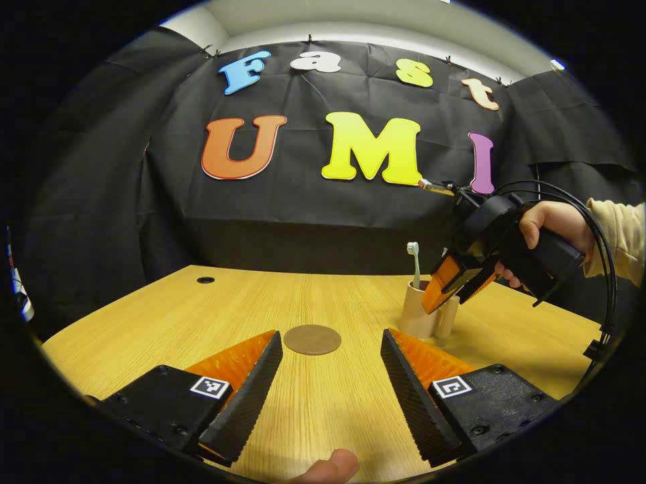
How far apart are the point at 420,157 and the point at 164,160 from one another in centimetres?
91.0

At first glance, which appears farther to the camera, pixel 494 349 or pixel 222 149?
pixel 222 149

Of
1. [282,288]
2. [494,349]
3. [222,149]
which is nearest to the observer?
[494,349]

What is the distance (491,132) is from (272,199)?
0.970m

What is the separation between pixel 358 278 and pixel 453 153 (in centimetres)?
63.8

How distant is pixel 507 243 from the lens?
6.82 inches

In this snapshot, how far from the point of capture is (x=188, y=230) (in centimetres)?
61.4

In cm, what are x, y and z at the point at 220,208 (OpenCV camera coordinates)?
(-32.5, -12.2, 61.9)

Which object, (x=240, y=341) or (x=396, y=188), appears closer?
(x=240, y=341)

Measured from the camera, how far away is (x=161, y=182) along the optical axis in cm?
56.7

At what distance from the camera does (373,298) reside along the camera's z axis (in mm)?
475

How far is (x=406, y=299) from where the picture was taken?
0.320 metres

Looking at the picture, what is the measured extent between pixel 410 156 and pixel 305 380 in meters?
0.755

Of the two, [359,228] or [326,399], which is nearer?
[326,399]

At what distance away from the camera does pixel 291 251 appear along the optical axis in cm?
65.6

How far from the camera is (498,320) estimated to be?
1.010 feet

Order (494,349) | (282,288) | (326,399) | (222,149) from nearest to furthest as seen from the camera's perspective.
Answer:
(326,399) → (494,349) → (282,288) → (222,149)

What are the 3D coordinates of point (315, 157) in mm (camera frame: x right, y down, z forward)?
(-25, -304, 636)

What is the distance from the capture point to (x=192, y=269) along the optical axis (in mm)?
595

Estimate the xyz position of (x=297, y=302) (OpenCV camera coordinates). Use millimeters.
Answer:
(-55, 146, 441)

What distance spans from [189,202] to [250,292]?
41.4 cm

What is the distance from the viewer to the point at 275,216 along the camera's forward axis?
637 millimetres

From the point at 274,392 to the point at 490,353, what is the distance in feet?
1.020
